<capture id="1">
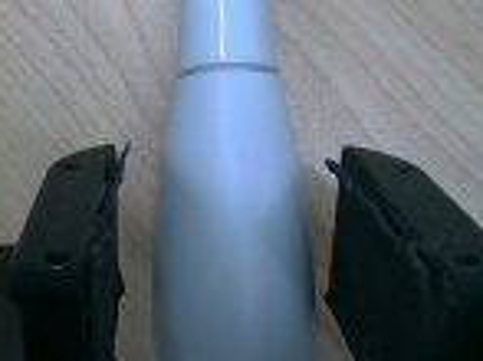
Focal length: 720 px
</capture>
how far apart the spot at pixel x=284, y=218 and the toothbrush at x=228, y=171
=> approximately 0.9 cm
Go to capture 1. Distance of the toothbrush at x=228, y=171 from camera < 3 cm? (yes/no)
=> no
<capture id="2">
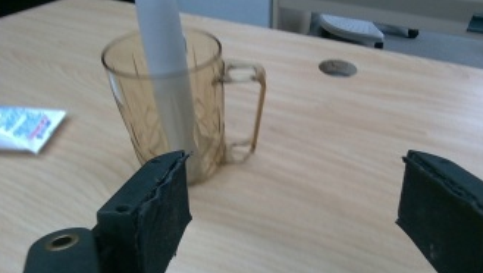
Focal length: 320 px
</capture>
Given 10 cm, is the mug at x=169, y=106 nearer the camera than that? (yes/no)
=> no
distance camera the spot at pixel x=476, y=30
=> approximately 112.7 cm
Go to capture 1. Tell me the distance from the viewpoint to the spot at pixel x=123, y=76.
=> approximately 12.1 cm
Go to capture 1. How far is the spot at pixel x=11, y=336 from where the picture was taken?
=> approximately 6.5 cm
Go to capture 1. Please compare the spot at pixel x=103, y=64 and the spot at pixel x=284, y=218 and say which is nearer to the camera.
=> the spot at pixel x=284, y=218
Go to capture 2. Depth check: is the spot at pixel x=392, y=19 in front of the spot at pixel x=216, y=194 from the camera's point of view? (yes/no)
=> no
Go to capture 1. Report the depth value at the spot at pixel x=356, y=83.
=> approximately 12.4 cm
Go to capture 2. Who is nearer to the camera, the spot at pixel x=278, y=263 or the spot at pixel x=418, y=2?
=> the spot at pixel x=278, y=263
